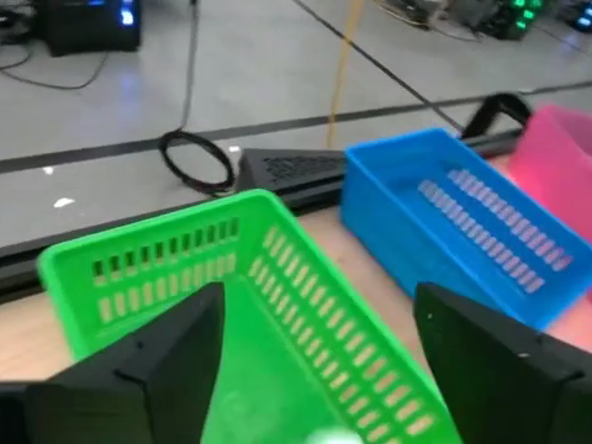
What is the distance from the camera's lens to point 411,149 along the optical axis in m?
0.31

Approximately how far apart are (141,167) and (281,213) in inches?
54.54

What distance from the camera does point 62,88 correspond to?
5.442 feet

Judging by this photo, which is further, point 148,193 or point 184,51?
point 184,51

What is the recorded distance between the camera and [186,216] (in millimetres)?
180

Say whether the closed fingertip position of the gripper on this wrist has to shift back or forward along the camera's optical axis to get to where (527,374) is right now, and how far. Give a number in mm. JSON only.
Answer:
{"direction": "back", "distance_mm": 45}

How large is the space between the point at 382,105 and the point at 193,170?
4.427 ft

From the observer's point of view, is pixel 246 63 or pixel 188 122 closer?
pixel 188 122

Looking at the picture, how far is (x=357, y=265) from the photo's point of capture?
270 millimetres

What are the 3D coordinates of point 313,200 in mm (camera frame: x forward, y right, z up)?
(283, 12, 15)

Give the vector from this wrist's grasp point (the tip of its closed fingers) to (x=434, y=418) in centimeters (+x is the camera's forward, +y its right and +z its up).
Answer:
(4.7, 4.8, -5.7)

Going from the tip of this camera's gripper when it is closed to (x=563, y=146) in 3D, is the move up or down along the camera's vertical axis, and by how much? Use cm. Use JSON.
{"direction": "up", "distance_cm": 8.7}

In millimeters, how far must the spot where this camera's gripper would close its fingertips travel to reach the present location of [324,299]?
81

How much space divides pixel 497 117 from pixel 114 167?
128.9 cm

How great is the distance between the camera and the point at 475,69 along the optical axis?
322.8 centimetres

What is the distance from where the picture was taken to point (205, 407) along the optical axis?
8.7cm

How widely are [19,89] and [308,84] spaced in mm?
1417

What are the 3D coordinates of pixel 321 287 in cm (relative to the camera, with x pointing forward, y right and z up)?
(18.9, 1.2, -3.1)

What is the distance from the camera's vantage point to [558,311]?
0.21 meters

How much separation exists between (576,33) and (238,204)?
6.18m

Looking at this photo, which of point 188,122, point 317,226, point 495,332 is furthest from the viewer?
point 188,122

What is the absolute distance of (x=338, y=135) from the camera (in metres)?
1.99

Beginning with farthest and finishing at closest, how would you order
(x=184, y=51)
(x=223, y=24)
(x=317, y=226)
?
(x=223, y=24) > (x=184, y=51) > (x=317, y=226)

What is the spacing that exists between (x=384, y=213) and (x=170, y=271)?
0.13 metres

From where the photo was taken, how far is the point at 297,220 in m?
0.28

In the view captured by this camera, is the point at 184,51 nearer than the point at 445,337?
No

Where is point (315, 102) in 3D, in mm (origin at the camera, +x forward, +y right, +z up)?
(2157, 100, 639)
